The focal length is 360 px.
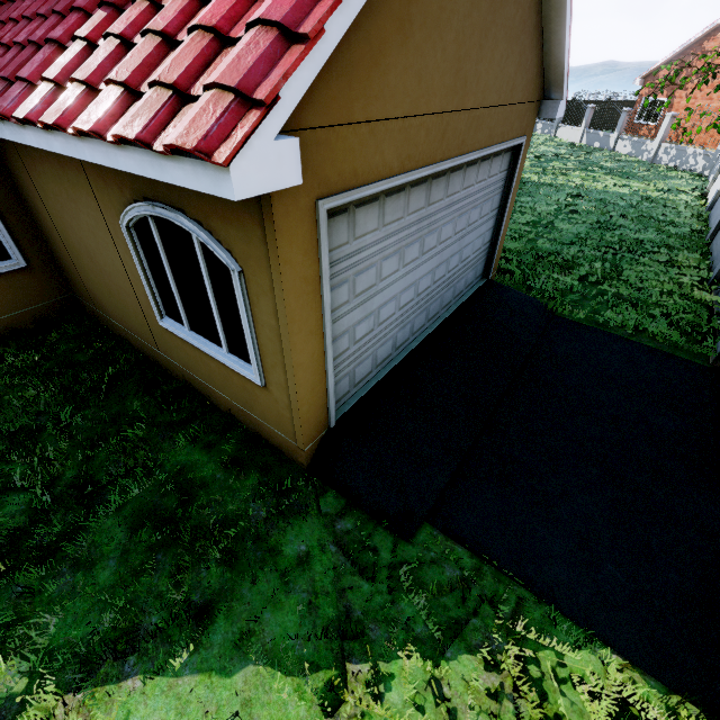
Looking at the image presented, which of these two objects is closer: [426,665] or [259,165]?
[259,165]

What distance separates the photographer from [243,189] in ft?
6.13

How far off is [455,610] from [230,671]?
1919 mm

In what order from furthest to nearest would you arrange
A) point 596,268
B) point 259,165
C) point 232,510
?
1. point 596,268
2. point 232,510
3. point 259,165

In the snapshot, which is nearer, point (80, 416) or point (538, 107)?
point (80, 416)

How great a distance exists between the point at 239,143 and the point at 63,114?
1800 millimetres

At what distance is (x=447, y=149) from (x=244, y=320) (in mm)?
2946

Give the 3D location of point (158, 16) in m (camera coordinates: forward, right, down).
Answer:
(2.40, -1.35, -2.29)

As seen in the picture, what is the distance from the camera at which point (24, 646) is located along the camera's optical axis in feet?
9.63

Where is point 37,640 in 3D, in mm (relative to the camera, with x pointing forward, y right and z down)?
(2910, -2605, 2269)

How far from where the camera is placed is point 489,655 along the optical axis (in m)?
2.97

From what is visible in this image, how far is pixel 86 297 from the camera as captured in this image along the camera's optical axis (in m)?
6.39

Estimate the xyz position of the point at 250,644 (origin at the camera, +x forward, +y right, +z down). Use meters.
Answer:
(2.95, -0.90, 2.33)

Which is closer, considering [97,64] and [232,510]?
[97,64]

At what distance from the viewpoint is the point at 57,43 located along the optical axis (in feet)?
10.3

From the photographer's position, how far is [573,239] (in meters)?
10.3

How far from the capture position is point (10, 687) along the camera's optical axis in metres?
2.72

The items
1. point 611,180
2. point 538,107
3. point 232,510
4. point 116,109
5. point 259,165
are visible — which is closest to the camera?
point 259,165

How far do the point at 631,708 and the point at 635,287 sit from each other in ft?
25.8

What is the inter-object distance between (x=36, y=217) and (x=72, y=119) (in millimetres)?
4616

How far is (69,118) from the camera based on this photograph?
252 centimetres

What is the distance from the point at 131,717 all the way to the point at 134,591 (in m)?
0.90

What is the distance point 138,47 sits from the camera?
7.79ft
